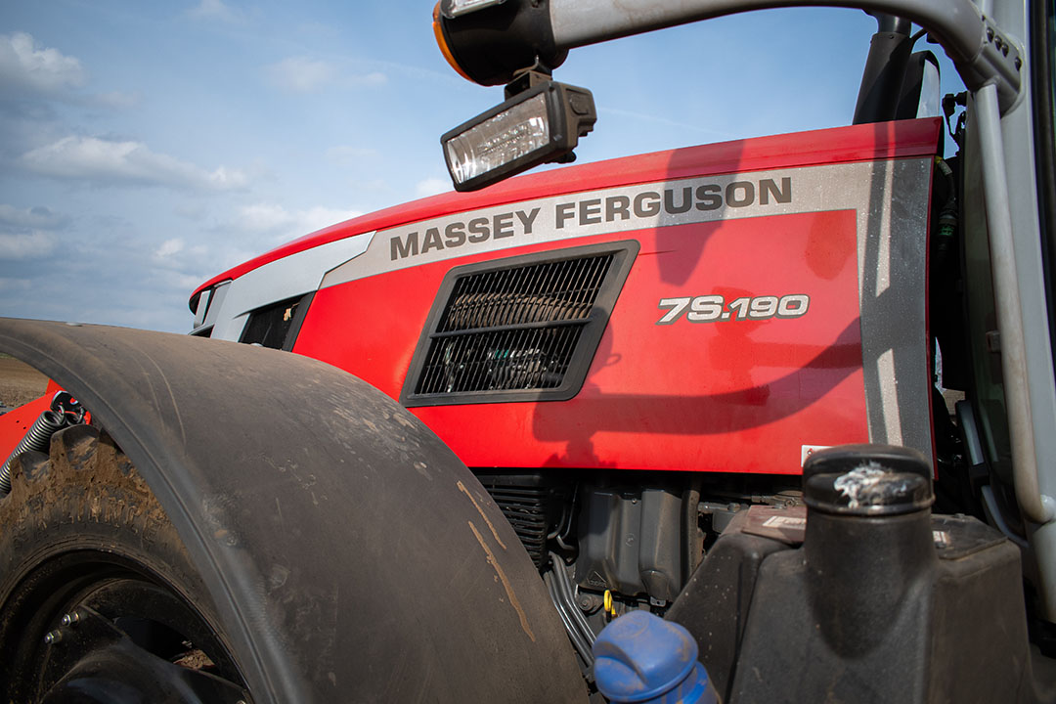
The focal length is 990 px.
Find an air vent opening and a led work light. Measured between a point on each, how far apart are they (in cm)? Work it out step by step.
Air vent opening: at (517, 328), depth ≈ 196.4 cm
Led work light: at (518, 134), depth ≈ 127.0 cm
Difference in the image plane ≈ 23.1 cm
Depth difference = 196.4 − 127.0 = 69.4 cm
Distance = √(difference in the image plane² + depth difference²) = √(23.1² + 69.4²) = 73.1 cm
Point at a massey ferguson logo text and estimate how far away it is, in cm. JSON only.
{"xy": [592, 214], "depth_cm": 193.9}
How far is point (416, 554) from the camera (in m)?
1.359
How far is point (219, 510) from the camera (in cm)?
125.1
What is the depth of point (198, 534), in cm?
123.4
